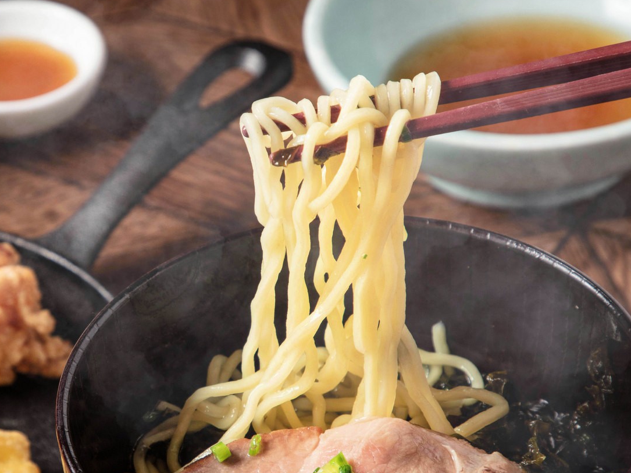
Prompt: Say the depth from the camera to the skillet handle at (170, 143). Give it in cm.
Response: 45.8

